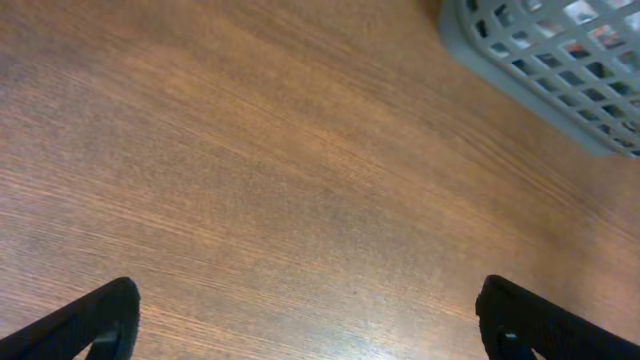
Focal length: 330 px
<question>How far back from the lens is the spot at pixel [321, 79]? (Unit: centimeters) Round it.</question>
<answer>29 centimeters.</answer>
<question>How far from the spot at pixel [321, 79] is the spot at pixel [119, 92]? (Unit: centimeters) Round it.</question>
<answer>16 centimeters.</answer>
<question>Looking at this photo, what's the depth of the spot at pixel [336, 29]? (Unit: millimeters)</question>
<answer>299 millimeters.</answer>
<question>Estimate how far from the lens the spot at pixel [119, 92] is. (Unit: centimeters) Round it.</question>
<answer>22 centimeters.</answer>
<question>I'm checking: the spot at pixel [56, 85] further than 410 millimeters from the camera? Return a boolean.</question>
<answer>False</answer>
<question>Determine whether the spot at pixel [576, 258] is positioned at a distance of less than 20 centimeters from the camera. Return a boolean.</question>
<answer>False</answer>
